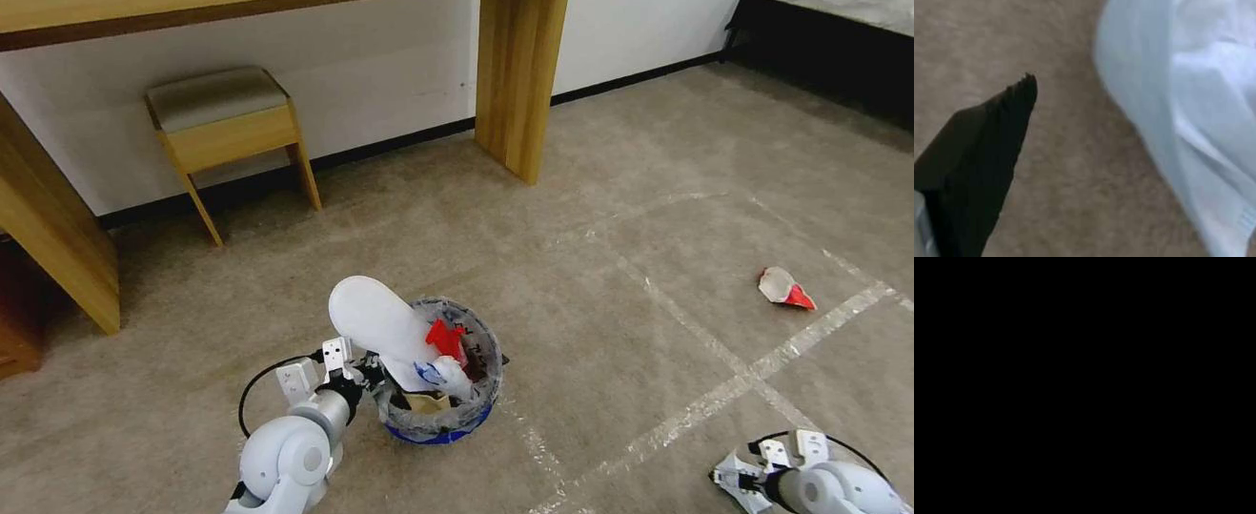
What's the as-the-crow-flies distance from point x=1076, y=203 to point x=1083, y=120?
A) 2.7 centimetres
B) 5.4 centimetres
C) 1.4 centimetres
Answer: A
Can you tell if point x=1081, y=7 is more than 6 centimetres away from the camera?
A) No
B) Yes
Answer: B
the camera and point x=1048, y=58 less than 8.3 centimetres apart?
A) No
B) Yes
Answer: A
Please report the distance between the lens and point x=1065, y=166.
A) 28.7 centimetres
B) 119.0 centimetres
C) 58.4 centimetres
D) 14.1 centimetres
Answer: D
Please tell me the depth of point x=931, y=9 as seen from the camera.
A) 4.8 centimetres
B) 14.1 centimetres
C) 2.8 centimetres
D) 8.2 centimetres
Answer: B
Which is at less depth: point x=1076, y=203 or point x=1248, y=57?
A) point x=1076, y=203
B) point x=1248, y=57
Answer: B
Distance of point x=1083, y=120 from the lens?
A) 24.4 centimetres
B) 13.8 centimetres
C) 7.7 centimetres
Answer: B
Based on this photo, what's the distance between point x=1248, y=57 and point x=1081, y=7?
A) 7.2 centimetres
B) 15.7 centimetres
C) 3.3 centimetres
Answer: A
